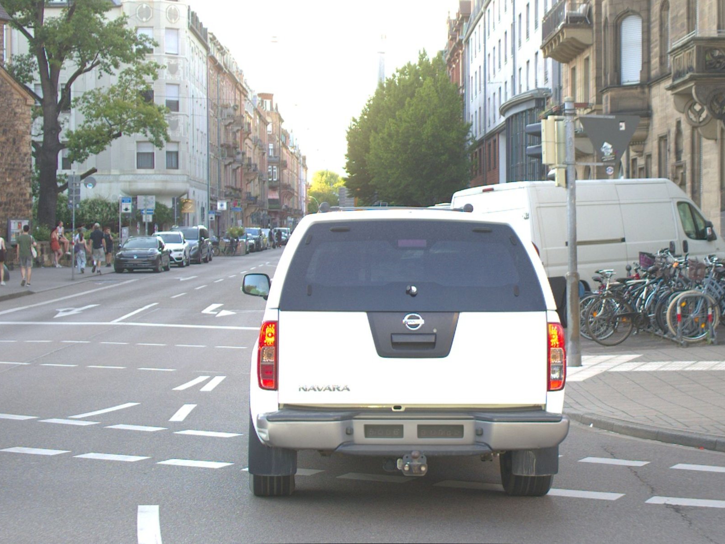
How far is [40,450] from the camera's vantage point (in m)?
11.6

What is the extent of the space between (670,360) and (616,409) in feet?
14.5

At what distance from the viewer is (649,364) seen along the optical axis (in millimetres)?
18265

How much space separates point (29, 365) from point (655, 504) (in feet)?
38.0

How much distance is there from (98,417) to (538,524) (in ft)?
20.4

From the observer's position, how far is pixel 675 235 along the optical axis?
27295 millimetres

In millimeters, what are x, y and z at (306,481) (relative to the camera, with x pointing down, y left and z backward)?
(1197, 320, -8958)

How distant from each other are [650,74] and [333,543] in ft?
125

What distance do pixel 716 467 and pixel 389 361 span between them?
371cm

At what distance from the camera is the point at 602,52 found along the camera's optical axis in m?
53.2

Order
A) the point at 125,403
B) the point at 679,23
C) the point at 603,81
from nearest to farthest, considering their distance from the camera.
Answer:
the point at 125,403 < the point at 679,23 < the point at 603,81

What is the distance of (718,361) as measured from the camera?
18286 mm

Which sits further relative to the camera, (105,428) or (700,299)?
(700,299)

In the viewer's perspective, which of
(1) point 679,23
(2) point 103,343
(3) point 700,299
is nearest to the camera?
(3) point 700,299

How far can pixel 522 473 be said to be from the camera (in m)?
9.71

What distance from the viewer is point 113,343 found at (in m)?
22.9

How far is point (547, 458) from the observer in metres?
8.29

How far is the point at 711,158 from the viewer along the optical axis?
127ft

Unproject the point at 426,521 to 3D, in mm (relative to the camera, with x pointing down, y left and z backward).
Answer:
(1392, -359, -8719)

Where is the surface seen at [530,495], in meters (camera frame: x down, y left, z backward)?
(1.32, -1.00, -9.24)

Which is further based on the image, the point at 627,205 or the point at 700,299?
the point at 627,205

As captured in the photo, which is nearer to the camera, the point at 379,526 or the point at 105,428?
the point at 379,526

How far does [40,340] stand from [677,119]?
23305 mm
